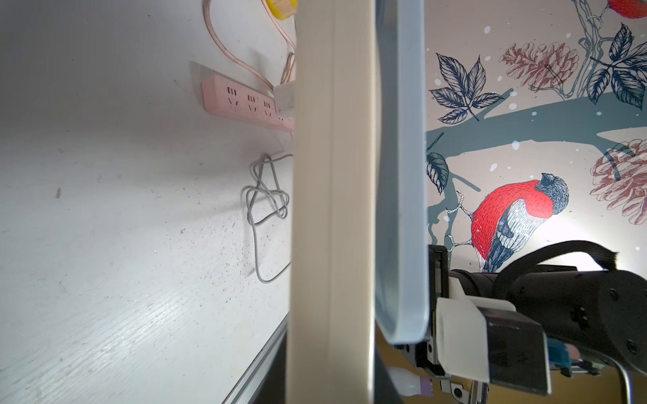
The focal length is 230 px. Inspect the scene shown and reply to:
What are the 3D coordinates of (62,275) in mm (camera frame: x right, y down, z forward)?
(-205, 57, 178)

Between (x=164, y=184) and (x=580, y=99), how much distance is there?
945 mm

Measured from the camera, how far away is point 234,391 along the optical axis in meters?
0.32

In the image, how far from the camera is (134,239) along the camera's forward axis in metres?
0.23

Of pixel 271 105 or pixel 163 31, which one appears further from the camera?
pixel 271 105

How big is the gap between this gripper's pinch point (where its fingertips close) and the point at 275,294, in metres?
0.37

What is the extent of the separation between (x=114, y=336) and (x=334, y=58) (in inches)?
11.18

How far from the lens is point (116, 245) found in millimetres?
211

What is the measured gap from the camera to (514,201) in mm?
691

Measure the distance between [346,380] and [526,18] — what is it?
905 mm

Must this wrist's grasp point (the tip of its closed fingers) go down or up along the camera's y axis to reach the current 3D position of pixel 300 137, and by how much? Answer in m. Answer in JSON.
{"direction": "up", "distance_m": 0.065}

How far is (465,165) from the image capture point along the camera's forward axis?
719 millimetres

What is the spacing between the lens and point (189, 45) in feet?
0.99

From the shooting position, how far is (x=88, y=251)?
0.19m

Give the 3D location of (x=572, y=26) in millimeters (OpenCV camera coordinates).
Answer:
(631, -404, 571)

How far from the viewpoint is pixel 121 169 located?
8.64 inches

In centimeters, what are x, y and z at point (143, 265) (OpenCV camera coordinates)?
(-18.2, 6.5, 23.0)

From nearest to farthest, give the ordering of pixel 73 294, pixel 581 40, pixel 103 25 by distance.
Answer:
pixel 73 294 → pixel 103 25 → pixel 581 40

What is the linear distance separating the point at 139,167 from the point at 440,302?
0.962ft

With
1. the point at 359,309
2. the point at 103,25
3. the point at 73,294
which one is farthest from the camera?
the point at 103,25

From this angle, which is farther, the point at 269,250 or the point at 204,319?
the point at 269,250

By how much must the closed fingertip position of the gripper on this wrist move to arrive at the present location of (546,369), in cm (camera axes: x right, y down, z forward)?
(10.7, 2.6, 1.3)

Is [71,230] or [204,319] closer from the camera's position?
[71,230]

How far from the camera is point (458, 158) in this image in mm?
722

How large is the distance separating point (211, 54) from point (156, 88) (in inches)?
4.54

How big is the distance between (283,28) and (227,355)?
2.072 feet

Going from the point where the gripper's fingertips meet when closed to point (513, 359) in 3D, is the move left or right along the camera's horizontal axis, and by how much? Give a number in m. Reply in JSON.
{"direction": "right", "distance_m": 0.096}
